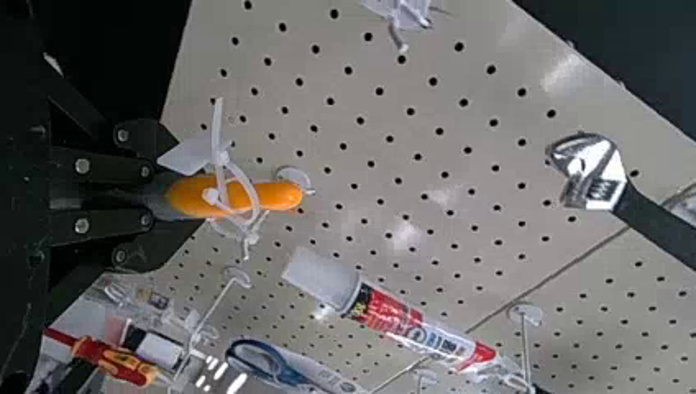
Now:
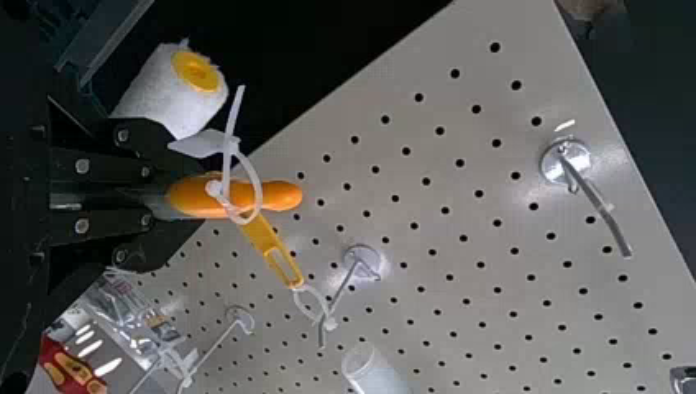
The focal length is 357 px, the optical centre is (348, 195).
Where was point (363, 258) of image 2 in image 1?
[292, 179]
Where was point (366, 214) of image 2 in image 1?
[273, 137]
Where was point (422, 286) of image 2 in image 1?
[354, 183]
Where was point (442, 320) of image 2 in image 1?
[389, 209]
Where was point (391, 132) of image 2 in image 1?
[247, 50]
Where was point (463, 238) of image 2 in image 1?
[363, 122]
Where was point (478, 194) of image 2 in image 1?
[351, 73]
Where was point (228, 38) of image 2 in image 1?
[93, 33]
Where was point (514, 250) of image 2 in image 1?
[411, 112]
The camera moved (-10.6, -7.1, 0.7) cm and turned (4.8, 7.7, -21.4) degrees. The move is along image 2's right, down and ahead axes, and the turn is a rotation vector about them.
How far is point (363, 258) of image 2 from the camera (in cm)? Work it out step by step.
Match in image 1: (292, 179)
Lens distortion: small
Corrected for the turn = (292, 179) rotated by (-4.8, -7.7, 21.4) degrees = (247, 179)
Shift in x = 247 - 363 = -116 px
Pixels from centre = 247 - 348 = -101 px
Depth = (focal length * move right - pixels from centre * move ahead) / shift = (357 * (-10.6) - (-101) * 0.7) / (-116) = (-3784.2 - (-70.7)) / (-116) = -3713.5 / (-116) = 32.0 cm
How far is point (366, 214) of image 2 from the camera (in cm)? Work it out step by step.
Match in image 1: (273, 137)
Lens distortion: small
Corrected for the turn = (273, 137) rotated by (-4.8, -7.7, 21.4) degrees = (245, 133)
Shift in x = 245 - 366 = -121 px
Pixels from centre = 245 - 348 = -103 px
Depth = (focal length * move right - pixels from centre * move ahead) / shift = (357 * (-10.6) - (-103) * 0.7) / (-121) = (-3784.2 - (-72.1)) / (-121) = -3712.1 / (-121) = 30.7 cm
